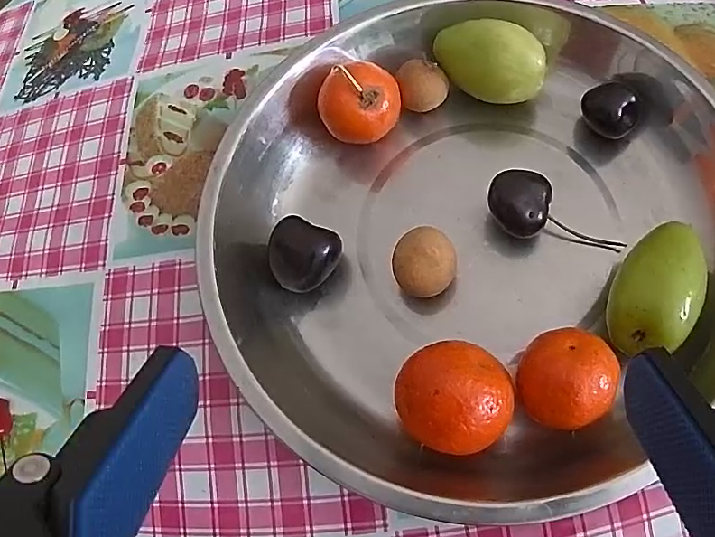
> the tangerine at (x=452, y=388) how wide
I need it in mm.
About 38 millimeters.
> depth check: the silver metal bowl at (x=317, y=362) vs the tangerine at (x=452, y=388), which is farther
The silver metal bowl.
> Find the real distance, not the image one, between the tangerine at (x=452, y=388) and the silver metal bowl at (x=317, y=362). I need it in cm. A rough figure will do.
About 6 centimeters.
